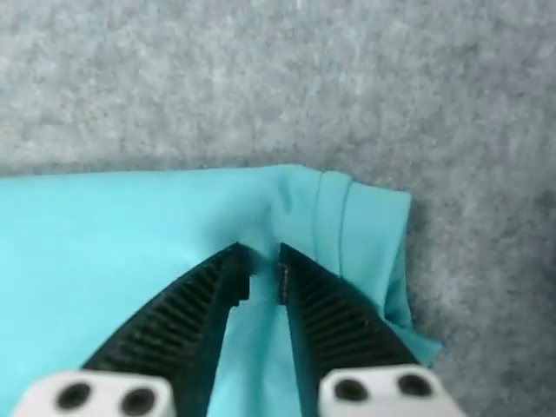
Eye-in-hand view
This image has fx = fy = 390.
(1) For my depth test, please say which of the surface at (357,396) and the surface at (99,255) is the farther object.
A) the surface at (357,396)
B) the surface at (99,255)
Solution: B
(2) how far apart the surface at (72,284) and the surface at (248,378)
A) 97 mm
B) 62 mm
Solution: B
(3) How far back from the lens is the surface at (72,284)?
A) 576 mm
B) 1242 mm
C) 124 mm
D) 267 mm
Solution: C
(4) Tell me if the surface at (248,378) is nearer to the camera than 60 mm.
A) No
B) Yes
Solution: A
(5) i need the depth for the surface at (327,120)
A) 112 mm
B) 215 mm
Solution: A
(6) How far away does the surface at (21,80) sit from the point where this was shot?
A) 245 mm
B) 55 mm
C) 520 mm
D) 116 mm
Solution: D
(7) Depth to the surface at (23,271), please.
A) 58 mm
B) 124 mm
Solution: B
